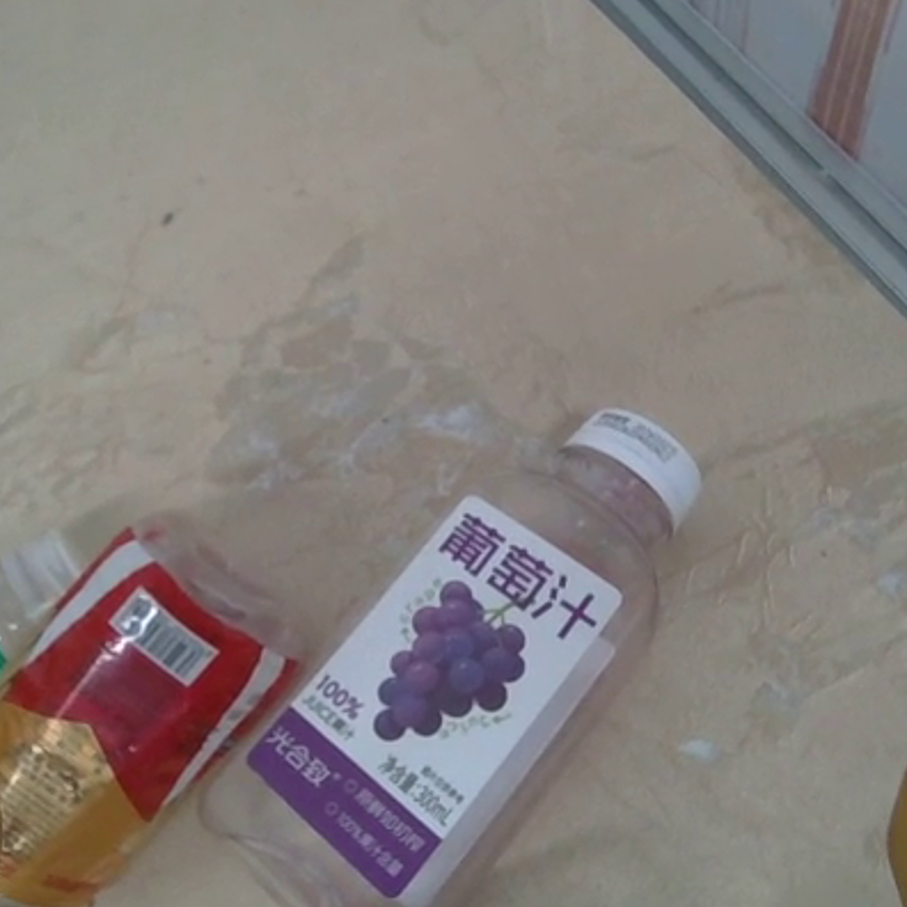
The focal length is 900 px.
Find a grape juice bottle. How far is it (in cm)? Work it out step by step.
Pixel: (379, 798)
Opposite edges: (283, 903), (679, 446)
Size in pixels = √((679 - 283)² + (903 - 446)²) = 605 px
Real size ≈ 15.4 cm
Distance = focal length · real size / size in pixels = 900 · 15.4 / 605 = 22.9 cm
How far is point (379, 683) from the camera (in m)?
0.231
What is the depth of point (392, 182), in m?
0.377
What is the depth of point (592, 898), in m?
0.235
